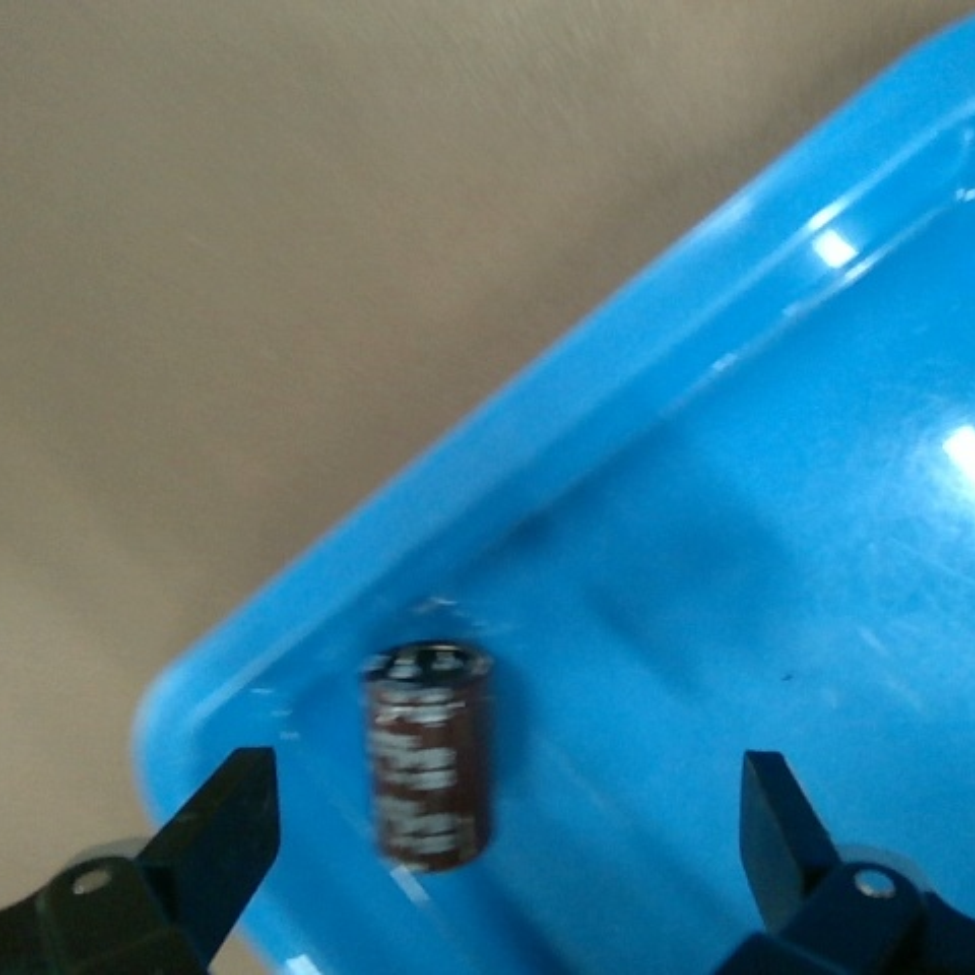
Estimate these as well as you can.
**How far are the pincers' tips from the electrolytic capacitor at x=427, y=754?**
20 mm away.

